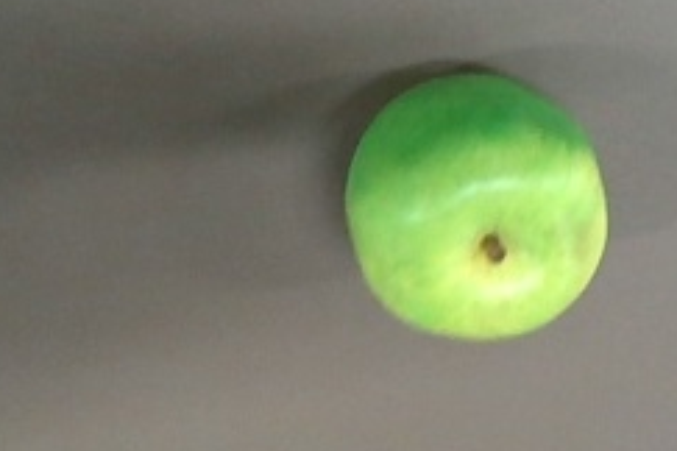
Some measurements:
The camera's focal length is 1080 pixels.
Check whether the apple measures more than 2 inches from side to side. Yes
